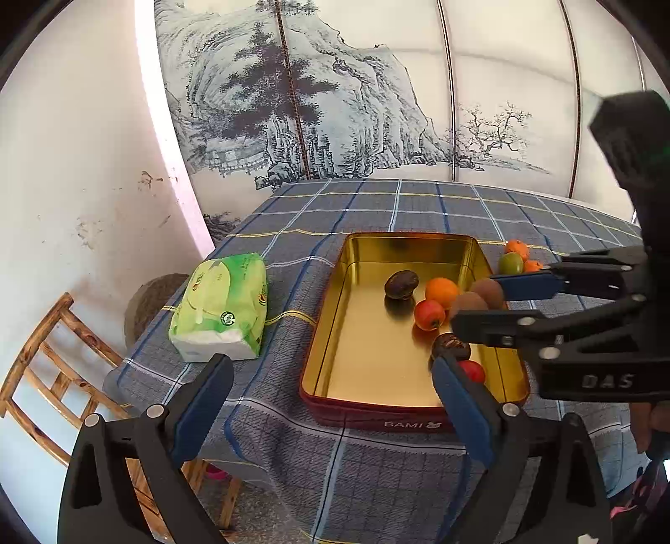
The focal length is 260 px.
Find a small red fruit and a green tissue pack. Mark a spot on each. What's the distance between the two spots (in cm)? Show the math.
Small red fruit: at (429, 312), depth ≈ 24.4 cm
Green tissue pack: at (220, 316), depth ≈ 24.9 cm
Offset across the image ≈ 21.3 cm
Depth offset = 24.9 - 24.4 = 0.5 cm
Total distance = sqrt(offset across the image^2 + depth offset^2) = sqrt(21.3^2 + 0.5^2) = 21.3 cm
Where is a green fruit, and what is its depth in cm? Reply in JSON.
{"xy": [510, 265], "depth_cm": 28.6}
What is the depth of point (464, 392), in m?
0.08
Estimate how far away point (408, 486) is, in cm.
14.3
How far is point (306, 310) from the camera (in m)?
0.28
